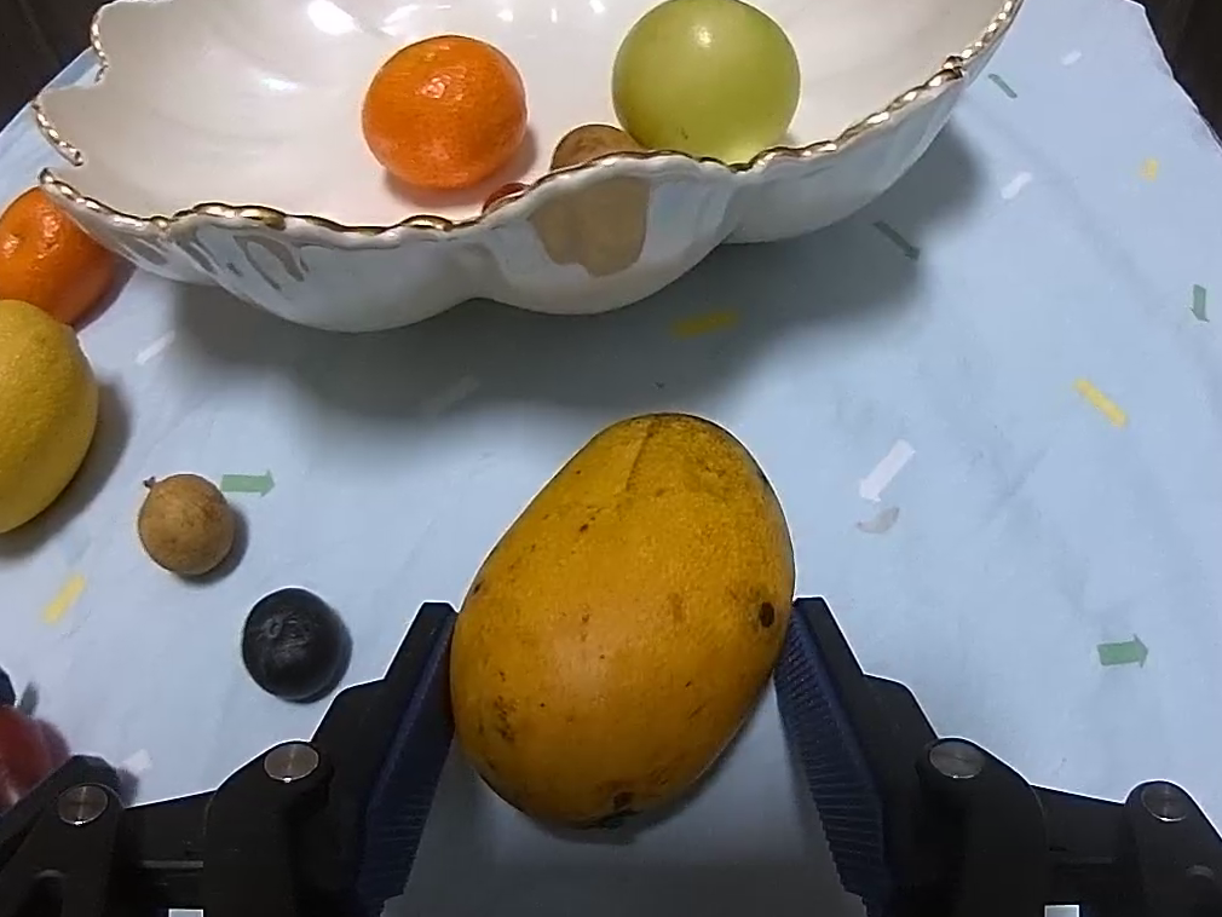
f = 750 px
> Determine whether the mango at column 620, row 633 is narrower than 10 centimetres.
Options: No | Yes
Yes
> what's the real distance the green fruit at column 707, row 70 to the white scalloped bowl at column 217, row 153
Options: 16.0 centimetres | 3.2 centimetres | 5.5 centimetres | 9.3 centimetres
16.0 centimetres
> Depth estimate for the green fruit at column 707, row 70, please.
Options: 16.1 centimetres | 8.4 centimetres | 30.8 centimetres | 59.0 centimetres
16.1 centimetres
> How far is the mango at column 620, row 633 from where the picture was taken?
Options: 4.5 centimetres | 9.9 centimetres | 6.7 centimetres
9.9 centimetres
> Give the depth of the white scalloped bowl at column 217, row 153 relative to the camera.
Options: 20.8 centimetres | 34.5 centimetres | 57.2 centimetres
20.8 centimetres
